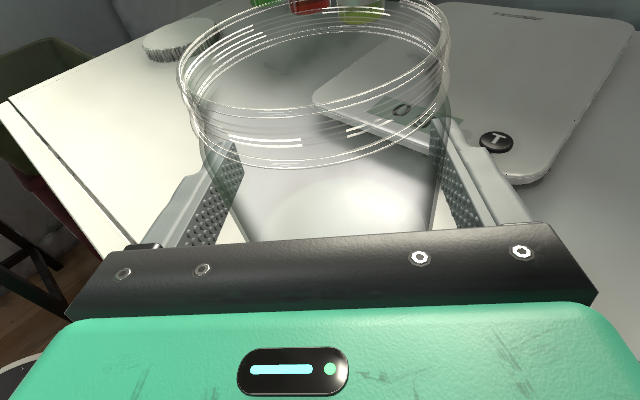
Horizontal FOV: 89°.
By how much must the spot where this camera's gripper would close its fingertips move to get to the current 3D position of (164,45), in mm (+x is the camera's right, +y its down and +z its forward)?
(-189, -156, 223)

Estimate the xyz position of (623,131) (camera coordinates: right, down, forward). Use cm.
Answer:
(19.2, -4.3, 20.8)

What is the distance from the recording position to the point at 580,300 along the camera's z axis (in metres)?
0.061

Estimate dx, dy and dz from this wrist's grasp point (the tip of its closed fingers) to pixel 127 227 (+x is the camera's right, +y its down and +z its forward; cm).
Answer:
(-13.3, 4.4, 5.4)

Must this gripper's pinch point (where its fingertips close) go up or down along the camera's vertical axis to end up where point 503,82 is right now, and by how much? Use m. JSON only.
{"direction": "up", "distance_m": 0.057}

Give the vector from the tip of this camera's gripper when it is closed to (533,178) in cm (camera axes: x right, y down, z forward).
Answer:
(10.7, 1.5, 1.0)

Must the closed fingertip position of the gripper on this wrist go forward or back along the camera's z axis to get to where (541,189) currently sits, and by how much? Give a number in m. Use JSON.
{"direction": "forward", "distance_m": 0.024}

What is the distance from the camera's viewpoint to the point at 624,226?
6.48 inches

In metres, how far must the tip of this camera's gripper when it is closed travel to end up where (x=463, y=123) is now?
0.100

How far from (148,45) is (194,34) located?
0.185 ft

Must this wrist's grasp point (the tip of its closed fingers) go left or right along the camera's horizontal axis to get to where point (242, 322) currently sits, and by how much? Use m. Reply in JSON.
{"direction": "left", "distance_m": 0.021}

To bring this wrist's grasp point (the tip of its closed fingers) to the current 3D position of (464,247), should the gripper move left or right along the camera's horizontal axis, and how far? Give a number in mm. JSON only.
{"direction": "right", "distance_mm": 26}

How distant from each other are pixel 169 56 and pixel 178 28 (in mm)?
60

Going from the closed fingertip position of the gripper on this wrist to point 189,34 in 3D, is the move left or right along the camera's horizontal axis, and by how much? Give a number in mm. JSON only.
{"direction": "left", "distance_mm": 164}

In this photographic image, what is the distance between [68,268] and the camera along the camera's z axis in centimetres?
125.2

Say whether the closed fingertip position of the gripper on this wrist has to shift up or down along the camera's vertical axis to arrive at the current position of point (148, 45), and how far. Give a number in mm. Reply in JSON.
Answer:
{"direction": "up", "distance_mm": 160}

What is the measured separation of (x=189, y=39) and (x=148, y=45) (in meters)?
0.053

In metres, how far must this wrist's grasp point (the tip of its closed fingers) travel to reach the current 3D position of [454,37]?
0.204

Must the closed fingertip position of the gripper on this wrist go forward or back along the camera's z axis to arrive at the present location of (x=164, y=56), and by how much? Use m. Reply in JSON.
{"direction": "forward", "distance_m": 0.222}

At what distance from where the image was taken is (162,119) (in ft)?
0.996
